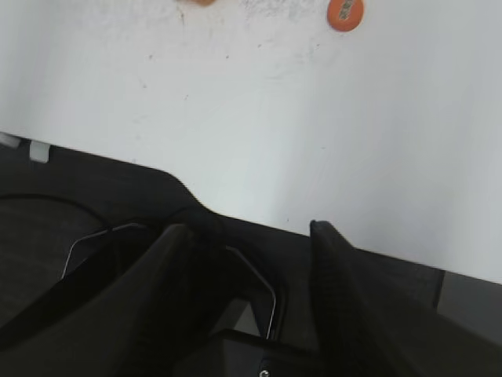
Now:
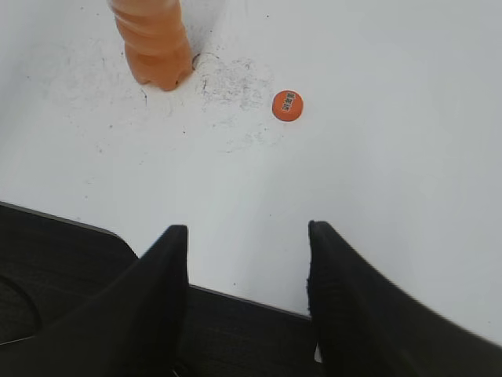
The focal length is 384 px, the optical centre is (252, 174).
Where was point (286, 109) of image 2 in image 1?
[343, 17]
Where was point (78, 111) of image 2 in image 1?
[115, 39]
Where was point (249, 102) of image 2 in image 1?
[299, 11]
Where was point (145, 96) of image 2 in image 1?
[181, 14]
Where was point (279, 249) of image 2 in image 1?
[334, 184]
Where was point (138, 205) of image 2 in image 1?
[189, 142]
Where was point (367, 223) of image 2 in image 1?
[433, 153]
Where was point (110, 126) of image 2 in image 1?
[150, 55]
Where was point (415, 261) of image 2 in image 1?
[485, 193]
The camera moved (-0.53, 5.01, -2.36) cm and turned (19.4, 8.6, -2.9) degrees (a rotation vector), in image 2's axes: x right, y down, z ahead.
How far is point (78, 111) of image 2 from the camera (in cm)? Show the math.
In image 1: (115, 39)
Lens distortion: small
Without the rotation = (115, 39) rotated by (-19.4, -8.6, 2.9) degrees = (61, 162)
Shift in y = 162 − 111 = 51 px
Pixels from centre = 162 − 174 = -12 px
Depth = (focal length × move down − pixels from centre × move ahead) ÷ shift = (384 × 5.01 − (-12) × (-2.36)) ÷ 51 = (1923.84 − 28.32) ÷ 51 = 1895.52 ÷ 51 = 37.2 cm
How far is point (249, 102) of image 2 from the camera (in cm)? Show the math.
In image 1: (299, 11)
Lens distortion: small
Without the rotation = (299, 11) rotated by (-19.4, -8.6, 2.9) degrees = (244, 152)
Shift in y = 152 − 102 = 50 px
Pixels from centre = 152 − 174 = -22 px
Depth = (focal length × move down − pixels from centre × move ahead) ÷ shift = (384 × 5.01 − (-22) × (-2.36)) ÷ 50 = (1923.84 − 51.92) ÷ 50 = 1871.92 ÷ 50 = 37.4 cm
